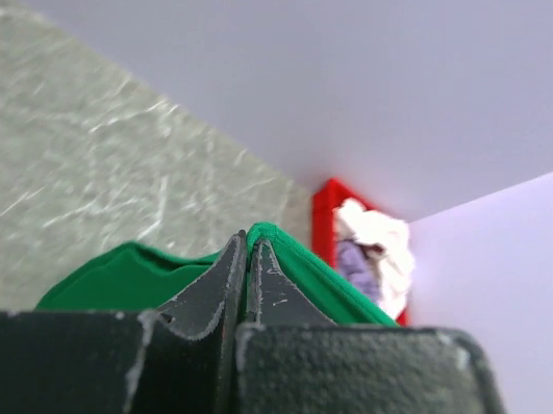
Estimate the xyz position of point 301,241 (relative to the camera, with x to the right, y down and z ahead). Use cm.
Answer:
(5.6, 7.9, 93.1)

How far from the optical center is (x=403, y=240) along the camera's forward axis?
3.369 ft

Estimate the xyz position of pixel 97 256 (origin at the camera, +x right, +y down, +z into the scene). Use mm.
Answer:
(-255, 71, 576)

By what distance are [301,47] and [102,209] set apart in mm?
416

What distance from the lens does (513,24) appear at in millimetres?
627

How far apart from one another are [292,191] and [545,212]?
1.820 ft

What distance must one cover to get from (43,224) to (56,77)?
0.807 feet

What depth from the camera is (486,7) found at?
1.992 ft

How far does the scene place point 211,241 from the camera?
74.0cm

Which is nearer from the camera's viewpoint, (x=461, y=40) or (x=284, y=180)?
(x=461, y=40)

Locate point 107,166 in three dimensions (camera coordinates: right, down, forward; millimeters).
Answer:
(-267, -64, 638)

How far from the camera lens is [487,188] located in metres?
0.98

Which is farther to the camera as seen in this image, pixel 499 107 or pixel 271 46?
pixel 499 107

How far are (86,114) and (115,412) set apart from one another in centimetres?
69.7

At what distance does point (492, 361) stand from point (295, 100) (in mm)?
663

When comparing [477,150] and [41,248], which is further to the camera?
[477,150]

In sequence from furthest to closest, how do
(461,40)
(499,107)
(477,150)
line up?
(477,150) > (499,107) > (461,40)

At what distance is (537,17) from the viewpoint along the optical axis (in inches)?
24.24

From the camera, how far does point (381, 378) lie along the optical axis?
31 millimetres

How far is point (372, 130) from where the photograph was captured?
32.92 inches

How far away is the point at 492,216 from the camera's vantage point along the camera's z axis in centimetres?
96.8

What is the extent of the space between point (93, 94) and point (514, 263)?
90.6 centimetres

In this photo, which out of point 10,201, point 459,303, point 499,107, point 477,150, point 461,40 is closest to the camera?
point 10,201
